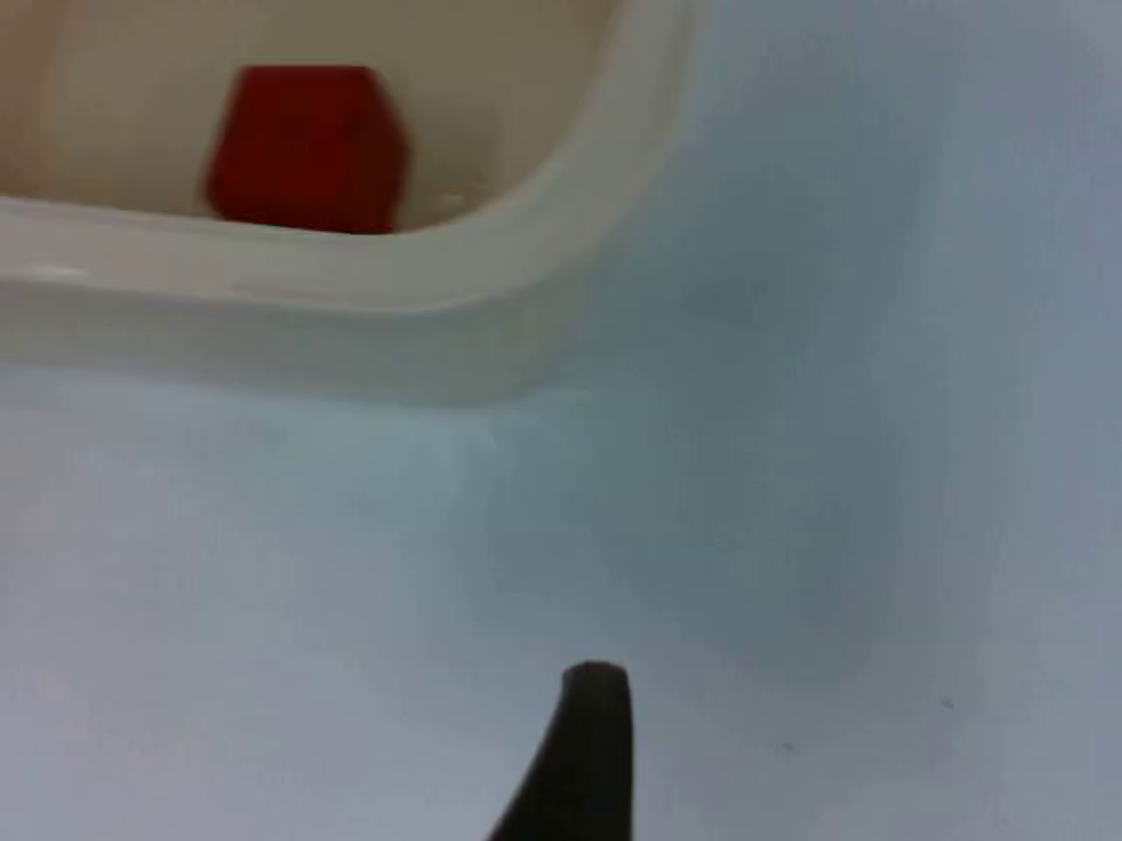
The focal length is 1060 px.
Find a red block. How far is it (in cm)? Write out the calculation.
Position in the image: (311, 148)
Edges: (220, 135), (408, 156)
Span in the image = √((408 - 220)² + (156 - 135)²) = 189 px
Physical span ≈ 7.3 cm
Depth = focal length × physical span / span in the image = 1060 × 7.3 / 189 = 40.9 cm
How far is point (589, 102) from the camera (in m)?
0.28
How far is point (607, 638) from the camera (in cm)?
37.6
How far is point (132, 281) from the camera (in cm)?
27.4
